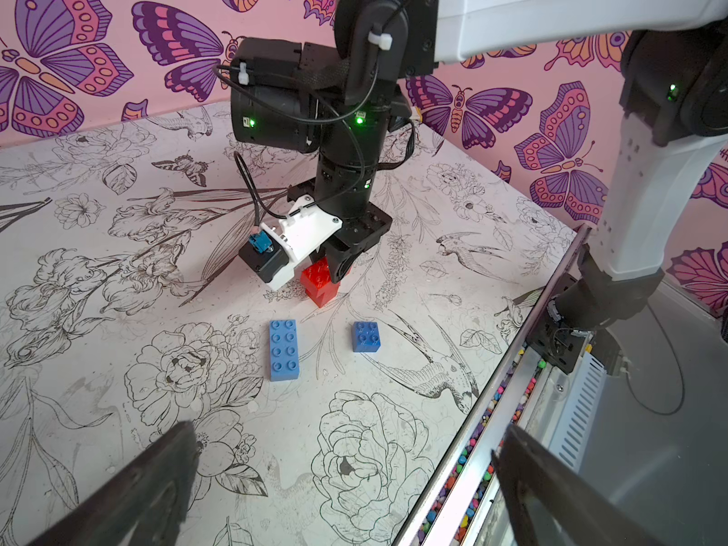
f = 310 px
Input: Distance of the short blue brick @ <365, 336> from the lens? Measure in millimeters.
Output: Somewhere near 388 millimeters.
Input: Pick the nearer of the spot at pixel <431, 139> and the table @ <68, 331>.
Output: Closer: the table @ <68, 331>
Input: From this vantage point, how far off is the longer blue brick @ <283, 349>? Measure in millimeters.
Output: 354 millimeters.
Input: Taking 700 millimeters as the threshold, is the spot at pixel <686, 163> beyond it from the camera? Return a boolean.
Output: false
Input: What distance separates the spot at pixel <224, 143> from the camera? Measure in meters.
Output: Its depth is about 0.559 meters.
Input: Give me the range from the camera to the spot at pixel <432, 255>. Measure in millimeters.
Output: I'd estimate 535 millimeters.
